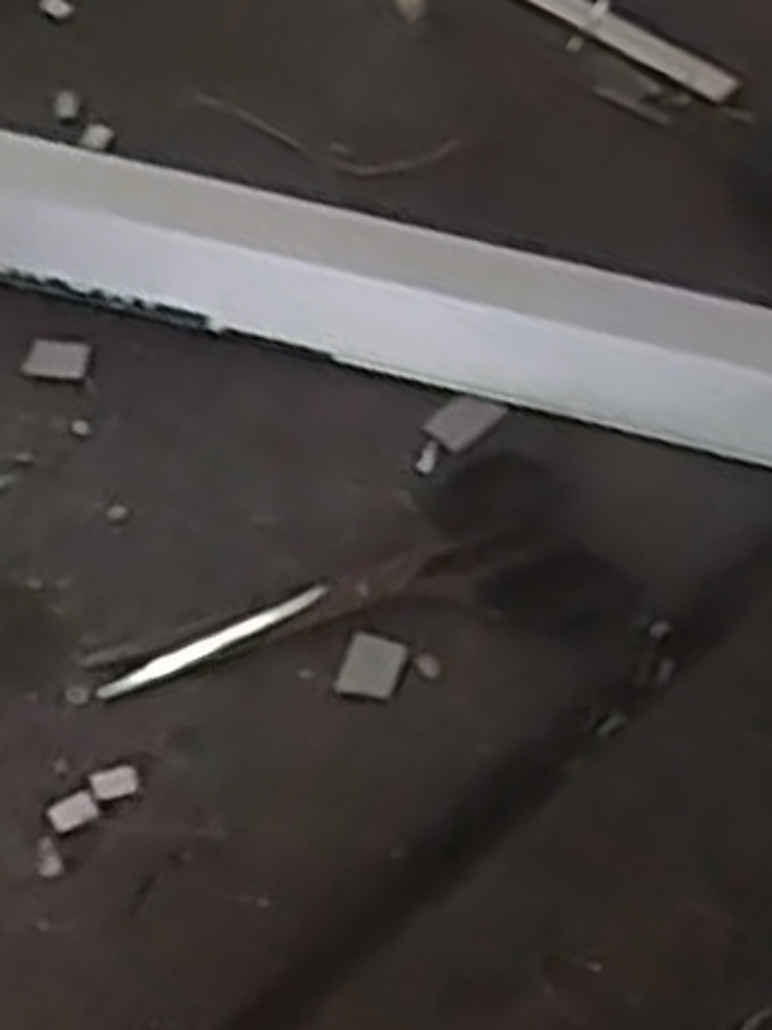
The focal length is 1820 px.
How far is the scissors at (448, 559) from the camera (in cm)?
57.6
